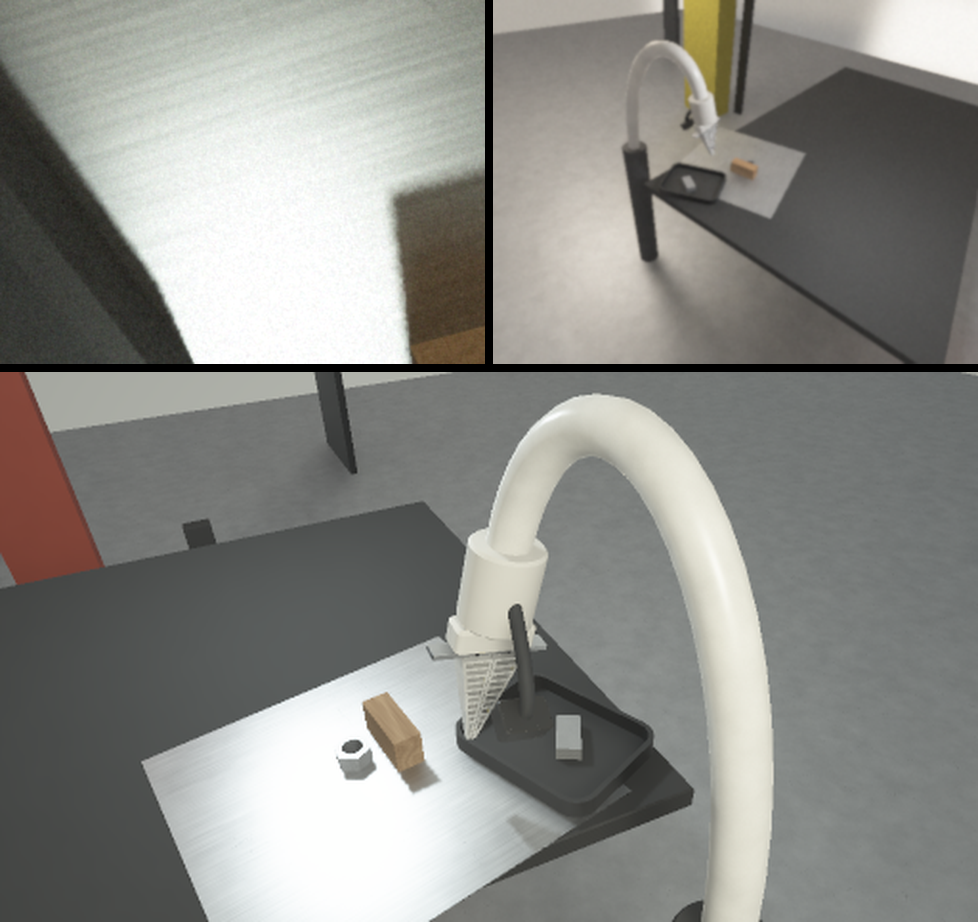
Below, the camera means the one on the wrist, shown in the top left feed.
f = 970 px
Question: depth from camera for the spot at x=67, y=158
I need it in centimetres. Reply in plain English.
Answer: Approximately 16.3 centimetres.

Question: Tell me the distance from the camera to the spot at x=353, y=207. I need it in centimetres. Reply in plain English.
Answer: That's 17.9 centimetres.

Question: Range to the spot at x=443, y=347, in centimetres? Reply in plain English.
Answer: Roughly 19.9 centimetres from the viewpoint.

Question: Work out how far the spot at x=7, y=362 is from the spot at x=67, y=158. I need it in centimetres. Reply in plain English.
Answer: Just about 4.4 centimetres.

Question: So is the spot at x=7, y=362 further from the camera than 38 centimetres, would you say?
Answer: no

